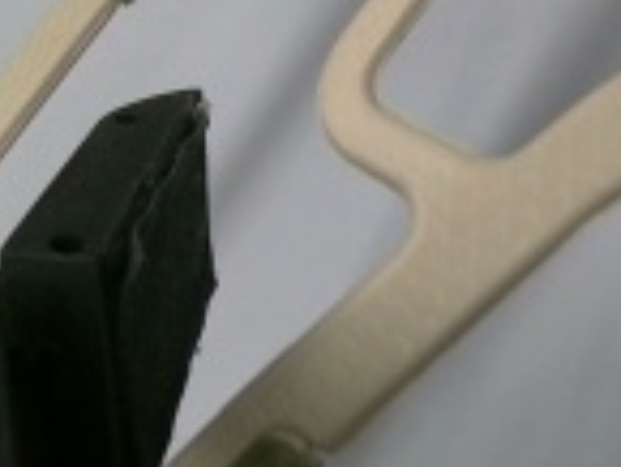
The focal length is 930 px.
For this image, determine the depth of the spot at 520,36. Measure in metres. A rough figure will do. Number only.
0.19
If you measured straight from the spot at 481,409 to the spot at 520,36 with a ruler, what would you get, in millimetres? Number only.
77
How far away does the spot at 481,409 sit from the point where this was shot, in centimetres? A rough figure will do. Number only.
17
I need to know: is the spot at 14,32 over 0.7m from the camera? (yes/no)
No.
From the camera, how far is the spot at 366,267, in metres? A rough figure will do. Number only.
0.19
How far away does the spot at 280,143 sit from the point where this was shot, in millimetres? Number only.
216
